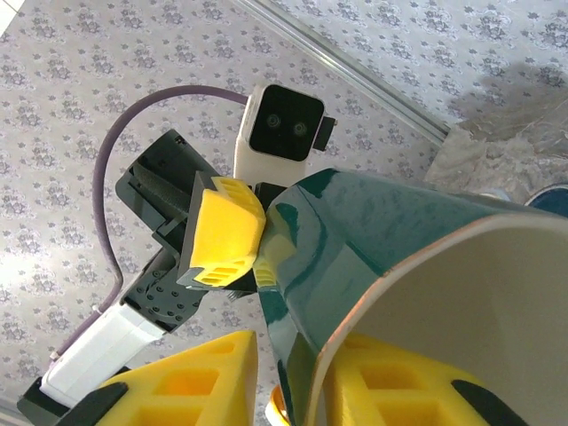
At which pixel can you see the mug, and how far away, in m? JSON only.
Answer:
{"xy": [399, 232], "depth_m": 0.076}

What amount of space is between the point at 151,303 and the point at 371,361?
28.2cm

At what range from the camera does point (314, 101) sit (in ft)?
0.703

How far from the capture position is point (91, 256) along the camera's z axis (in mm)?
744

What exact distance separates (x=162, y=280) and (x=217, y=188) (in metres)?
0.175

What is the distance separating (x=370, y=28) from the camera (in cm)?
67.4

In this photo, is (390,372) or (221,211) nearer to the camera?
(390,372)

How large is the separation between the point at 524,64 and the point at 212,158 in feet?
1.998

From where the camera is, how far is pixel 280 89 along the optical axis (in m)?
0.206

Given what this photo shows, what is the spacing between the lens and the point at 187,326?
30.73 inches

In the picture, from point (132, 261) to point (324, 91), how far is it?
585mm

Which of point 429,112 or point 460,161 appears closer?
point 460,161

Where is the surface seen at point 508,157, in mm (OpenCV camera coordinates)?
(384, -96, 592)

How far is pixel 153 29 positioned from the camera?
2.461 feet

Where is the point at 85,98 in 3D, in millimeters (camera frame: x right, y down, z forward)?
(-425, -244, 732)

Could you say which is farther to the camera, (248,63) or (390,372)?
(248,63)

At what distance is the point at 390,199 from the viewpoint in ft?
0.298

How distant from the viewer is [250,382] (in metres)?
0.082
